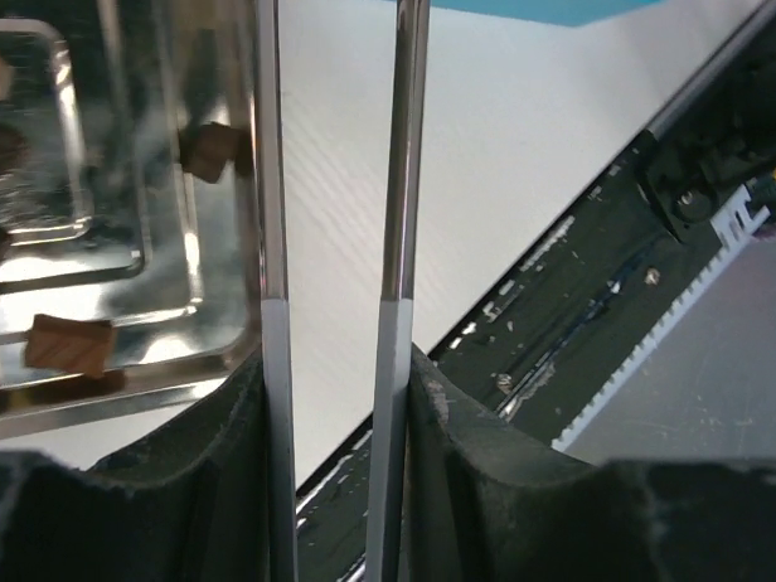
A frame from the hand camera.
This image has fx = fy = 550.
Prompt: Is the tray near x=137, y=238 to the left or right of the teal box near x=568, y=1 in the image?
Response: Left

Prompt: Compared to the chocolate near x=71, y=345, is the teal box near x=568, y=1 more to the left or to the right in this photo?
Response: Right

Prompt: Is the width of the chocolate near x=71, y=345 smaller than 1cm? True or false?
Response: False

